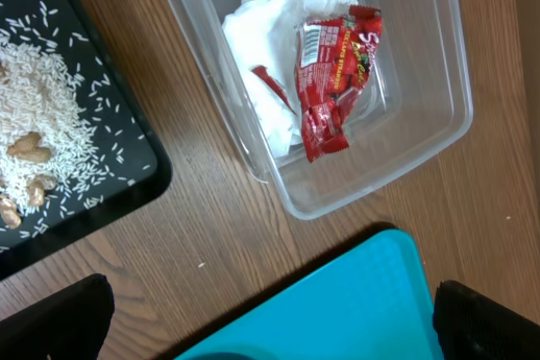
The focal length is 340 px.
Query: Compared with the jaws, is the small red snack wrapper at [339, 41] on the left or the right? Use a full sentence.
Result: The lateral correction needed for the small red snack wrapper at [339, 41] is to the right.
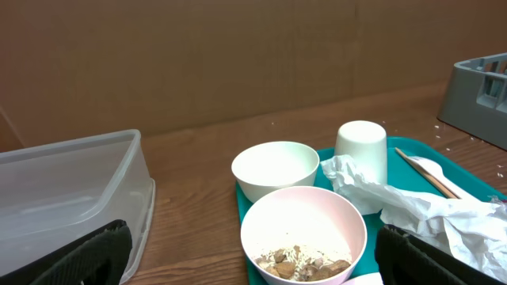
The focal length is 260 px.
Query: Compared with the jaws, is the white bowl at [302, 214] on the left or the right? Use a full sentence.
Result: The lateral correction needed for the white bowl at [302, 214] is to the right.
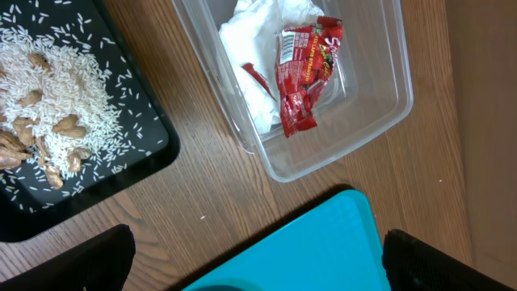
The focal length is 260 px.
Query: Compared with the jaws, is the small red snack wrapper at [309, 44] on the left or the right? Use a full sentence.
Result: The lateral correction needed for the small red snack wrapper at [309, 44] is to the right.
